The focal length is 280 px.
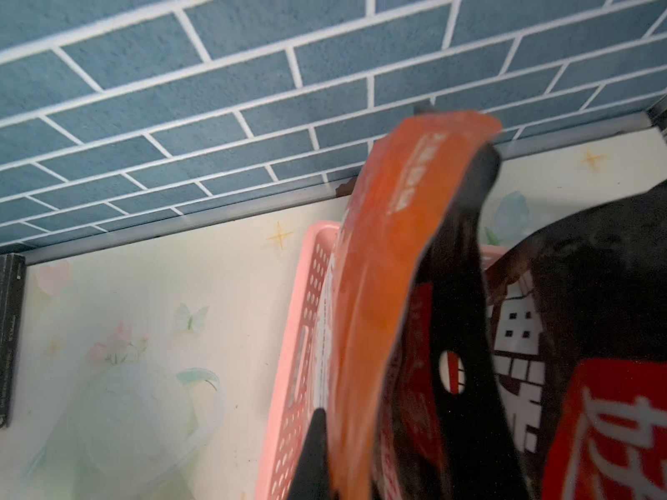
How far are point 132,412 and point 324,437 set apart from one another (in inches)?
14.30

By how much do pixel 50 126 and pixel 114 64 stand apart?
0.321ft

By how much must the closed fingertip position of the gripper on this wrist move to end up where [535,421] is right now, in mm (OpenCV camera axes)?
(85, 12, 23)

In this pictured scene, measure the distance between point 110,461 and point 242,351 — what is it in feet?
0.619

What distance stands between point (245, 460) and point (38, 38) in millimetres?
370

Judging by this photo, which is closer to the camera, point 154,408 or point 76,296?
point 154,408

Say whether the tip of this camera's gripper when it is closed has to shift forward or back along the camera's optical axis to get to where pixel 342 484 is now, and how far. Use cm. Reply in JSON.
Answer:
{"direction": "back", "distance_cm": 3.5}

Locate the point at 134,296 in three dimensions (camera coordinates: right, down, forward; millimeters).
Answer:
(-265, 58, 361)

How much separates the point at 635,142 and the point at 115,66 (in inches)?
20.89

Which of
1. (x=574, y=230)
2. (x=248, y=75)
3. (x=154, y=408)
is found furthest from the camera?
(x=154, y=408)

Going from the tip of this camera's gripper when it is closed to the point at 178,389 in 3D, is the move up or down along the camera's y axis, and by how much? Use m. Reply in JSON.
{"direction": "down", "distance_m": 0.100}

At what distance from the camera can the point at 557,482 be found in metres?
0.100

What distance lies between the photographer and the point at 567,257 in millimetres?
119

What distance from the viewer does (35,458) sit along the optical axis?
315mm

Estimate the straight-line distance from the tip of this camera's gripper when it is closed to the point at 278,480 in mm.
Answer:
190

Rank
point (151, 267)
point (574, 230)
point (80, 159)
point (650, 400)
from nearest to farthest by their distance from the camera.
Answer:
point (650, 400)
point (574, 230)
point (80, 159)
point (151, 267)

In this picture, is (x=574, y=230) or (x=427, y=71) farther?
(x=427, y=71)

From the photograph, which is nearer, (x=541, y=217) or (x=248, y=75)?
(x=248, y=75)

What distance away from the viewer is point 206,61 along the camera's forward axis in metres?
0.214

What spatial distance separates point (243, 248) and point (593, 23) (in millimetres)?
391

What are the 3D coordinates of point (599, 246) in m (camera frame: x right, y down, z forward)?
(0.097, -0.001, 0.106)

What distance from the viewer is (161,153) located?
0.955ft

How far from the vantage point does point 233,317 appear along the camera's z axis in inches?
13.26

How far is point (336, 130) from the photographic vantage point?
0.986ft

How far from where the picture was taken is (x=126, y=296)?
361 millimetres

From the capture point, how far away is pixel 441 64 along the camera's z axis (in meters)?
0.250

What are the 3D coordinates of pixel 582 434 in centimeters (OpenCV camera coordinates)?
(8.3, 5.8, 9.5)
